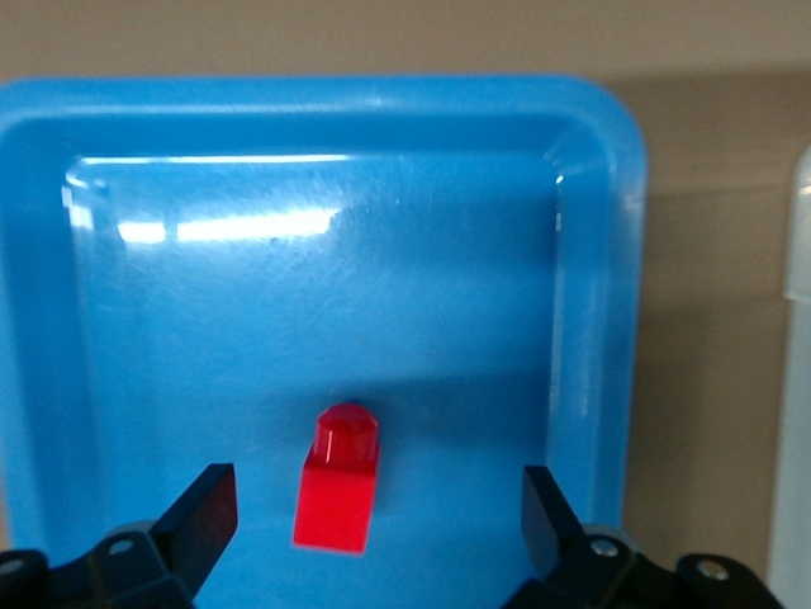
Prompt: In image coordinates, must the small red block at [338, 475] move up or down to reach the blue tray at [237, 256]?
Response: Up

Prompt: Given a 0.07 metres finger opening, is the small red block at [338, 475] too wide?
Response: No

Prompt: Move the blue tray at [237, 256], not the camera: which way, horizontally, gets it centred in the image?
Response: Right

